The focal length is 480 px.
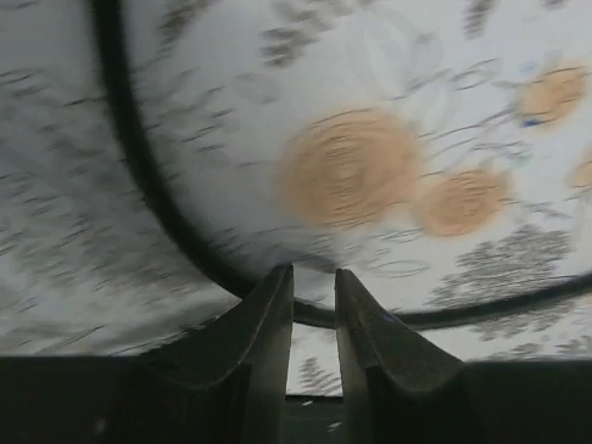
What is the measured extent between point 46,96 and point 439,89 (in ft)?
0.282

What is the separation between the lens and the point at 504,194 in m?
0.144

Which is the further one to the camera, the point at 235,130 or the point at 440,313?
the point at 440,313

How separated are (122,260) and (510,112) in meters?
0.111

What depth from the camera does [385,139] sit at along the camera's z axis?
121 mm

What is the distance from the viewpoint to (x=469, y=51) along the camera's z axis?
4.23 inches

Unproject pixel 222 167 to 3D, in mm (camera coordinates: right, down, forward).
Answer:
(-18, -13, 117)

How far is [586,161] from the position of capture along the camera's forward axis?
14.0 cm

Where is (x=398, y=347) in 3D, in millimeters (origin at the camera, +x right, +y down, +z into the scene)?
(18, 22, 83)

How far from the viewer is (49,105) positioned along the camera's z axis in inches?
3.87

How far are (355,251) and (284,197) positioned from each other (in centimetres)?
3.4

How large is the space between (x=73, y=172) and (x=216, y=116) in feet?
0.115

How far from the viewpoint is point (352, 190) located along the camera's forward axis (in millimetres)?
130

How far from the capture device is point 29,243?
0.122 m

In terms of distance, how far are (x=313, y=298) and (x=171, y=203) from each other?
0.205ft

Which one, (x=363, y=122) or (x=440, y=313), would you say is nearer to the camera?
(x=363, y=122)

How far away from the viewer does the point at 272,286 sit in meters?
0.122

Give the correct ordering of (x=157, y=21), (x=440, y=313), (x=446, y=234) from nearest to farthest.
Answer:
1. (x=157, y=21)
2. (x=446, y=234)
3. (x=440, y=313)

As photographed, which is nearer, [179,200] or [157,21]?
[157,21]

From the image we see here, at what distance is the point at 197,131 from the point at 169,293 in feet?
0.190

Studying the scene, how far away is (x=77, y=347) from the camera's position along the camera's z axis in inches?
6.11

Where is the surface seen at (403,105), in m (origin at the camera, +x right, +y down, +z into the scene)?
(0.026, -0.028, 0.114)

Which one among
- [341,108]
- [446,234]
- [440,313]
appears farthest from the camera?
[440,313]
